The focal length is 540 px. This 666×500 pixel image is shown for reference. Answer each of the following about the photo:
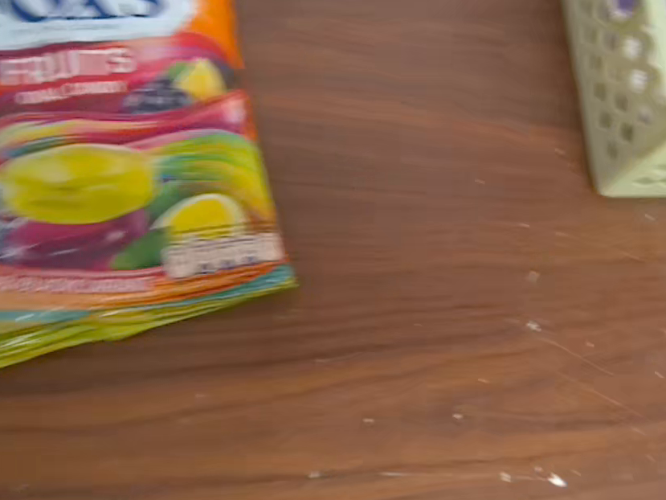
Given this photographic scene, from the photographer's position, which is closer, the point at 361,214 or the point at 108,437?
the point at 108,437

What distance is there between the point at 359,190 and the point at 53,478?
0.162m

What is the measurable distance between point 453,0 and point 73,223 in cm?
21.2

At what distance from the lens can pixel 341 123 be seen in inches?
10.76

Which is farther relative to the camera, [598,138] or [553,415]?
[598,138]

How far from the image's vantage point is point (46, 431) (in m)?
0.233

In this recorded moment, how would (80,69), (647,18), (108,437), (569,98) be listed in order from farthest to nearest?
1. (569,98)
2. (80,69)
3. (108,437)
4. (647,18)

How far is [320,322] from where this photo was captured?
24.6cm

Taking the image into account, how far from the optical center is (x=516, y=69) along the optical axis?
0.286 metres

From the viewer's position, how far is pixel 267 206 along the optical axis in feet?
0.802

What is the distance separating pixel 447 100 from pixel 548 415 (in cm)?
15.7

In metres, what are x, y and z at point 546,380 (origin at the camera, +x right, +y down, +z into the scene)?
(0.103, 0.059, 0.241)

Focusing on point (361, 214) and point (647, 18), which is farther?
point (361, 214)

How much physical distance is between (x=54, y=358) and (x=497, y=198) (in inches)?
7.95

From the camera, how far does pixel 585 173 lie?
0.270 metres

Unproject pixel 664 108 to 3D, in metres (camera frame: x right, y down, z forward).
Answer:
(0.135, -0.054, 0.198)

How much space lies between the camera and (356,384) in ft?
0.784

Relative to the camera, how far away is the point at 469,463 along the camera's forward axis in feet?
0.757

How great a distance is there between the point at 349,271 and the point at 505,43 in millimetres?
150

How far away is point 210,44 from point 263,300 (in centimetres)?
10.9

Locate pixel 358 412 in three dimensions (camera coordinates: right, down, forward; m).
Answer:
(0.013, 0.067, 0.236)

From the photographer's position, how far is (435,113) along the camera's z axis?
0.906 ft

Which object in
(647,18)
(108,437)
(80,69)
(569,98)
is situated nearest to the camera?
(647,18)
